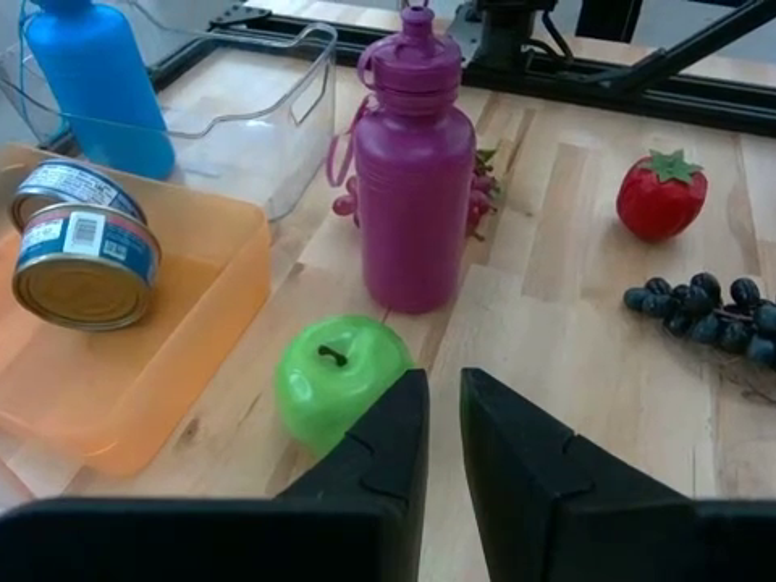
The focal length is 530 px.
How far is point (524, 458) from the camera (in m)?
0.07
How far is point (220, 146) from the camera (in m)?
0.53
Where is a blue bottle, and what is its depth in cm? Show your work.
Position in the image: (80, 37)
Edge pixels: (60, 105), (144, 71)
Span in pixels = sqrt((144 - 60)^2 + (105 - 71)^2) = 91 px
True span: about 7.0 cm
Depth = focal length * true span / span in pixels = 530 * 7.0 / 91 = 40.8 cm
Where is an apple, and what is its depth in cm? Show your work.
Position in the image: (346, 358)
Edge pixels: (285, 423), (380, 323)
Span in pixels = sqrt((380 - 285)^2 + (423 - 323)^2) = 138 px
True span: about 7.3 cm
Depth = focal length * true span / span in pixels = 530 * 7.3 / 138 = 28.0 cm
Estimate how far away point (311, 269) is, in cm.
41.6
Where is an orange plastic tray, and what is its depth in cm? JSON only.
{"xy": [94, 390], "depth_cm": 34.1}
